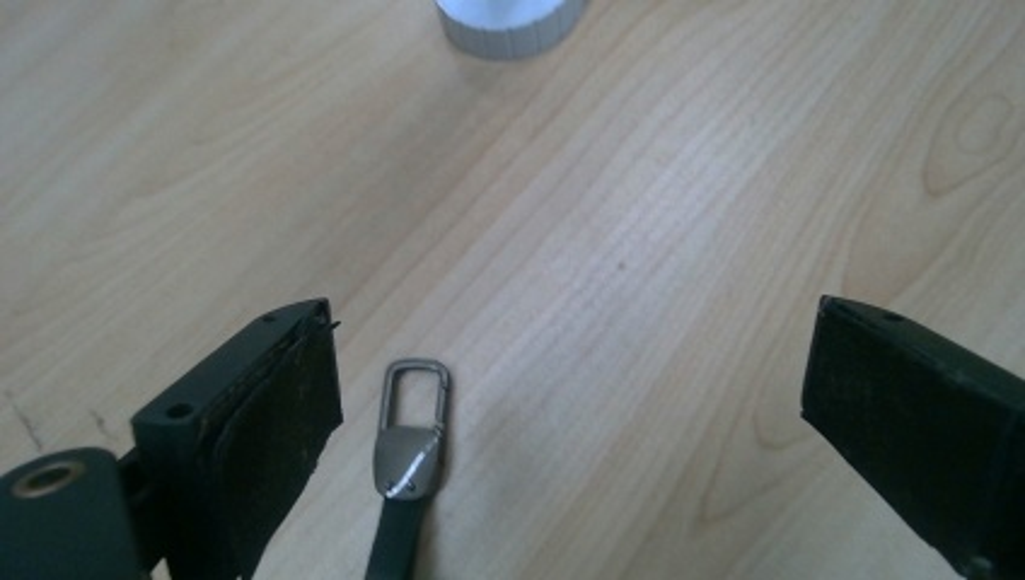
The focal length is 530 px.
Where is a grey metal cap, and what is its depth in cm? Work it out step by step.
Pixel: (499, 30)
Opposite edges: (446, 30), (569, 30)
Apparent size = 569 − 446 = 123 px
Real size ≈ 4.8 cm
Distance from the camera = focal length × real size ÷ apparent size = 530 × 4.8 ÷ 123 = 20.7 cm
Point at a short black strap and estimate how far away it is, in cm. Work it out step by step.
Pixel: (392, 557)
Opposite edges: (379, 535), (417, 542)
Apparent size = √((417 − 379)² + (542 − 535)²) = 39 px
Real size ≈ 1.1 cm
Distance from the camera = focal length × real size ÷ apparent size = 530 × 1.1 ÷ 39 = 14.9 cm
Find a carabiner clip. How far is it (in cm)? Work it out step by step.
Pixel: (412, 445)
Opposite edges: (404, 498), (419, 361)
Apparent size = √((419 − 404)² + (498 − 361)²) = 138 px
Real size ≈ 4.2 cm
Distance from the camera = focal length × real size ÷ apparent size = 530 × 4.2 ÷ 138 = 16.1 cm
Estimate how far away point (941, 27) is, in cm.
18.6
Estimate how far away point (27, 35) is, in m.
0.246
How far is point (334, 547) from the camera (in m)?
0.161
